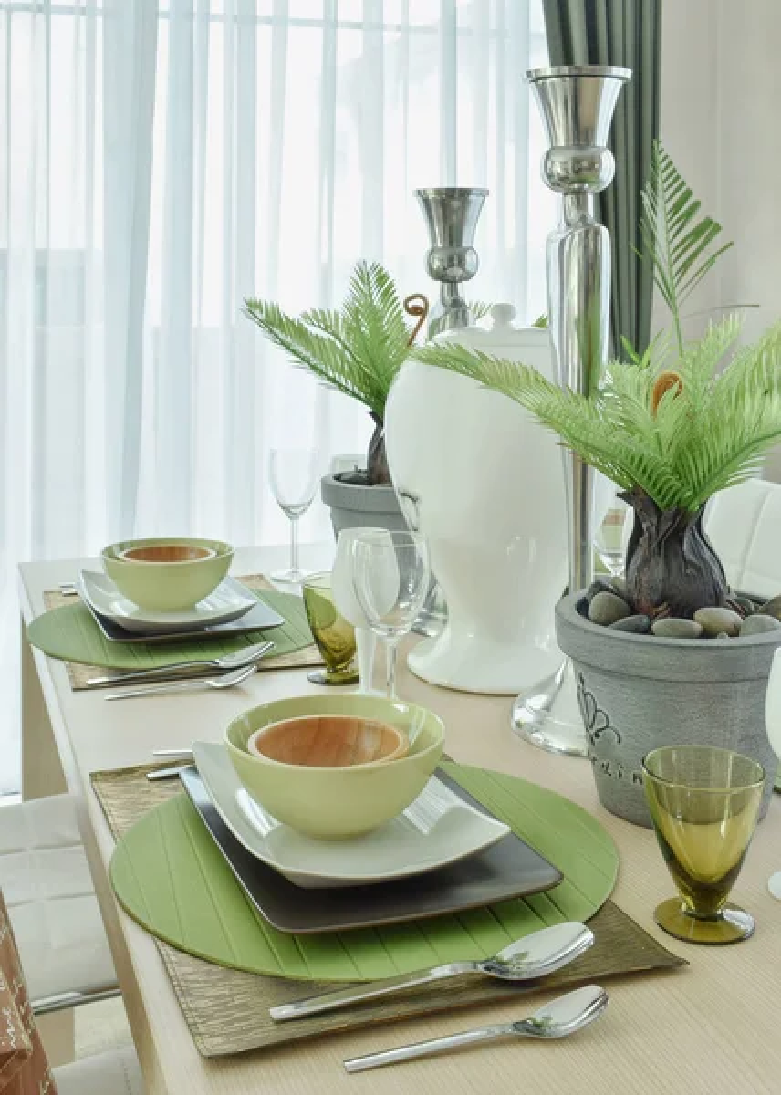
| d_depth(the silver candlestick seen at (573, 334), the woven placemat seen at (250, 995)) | 0.48 metres |
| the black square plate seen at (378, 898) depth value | 1.43 metres |
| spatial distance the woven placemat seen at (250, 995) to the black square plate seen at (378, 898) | 0.14 metres |
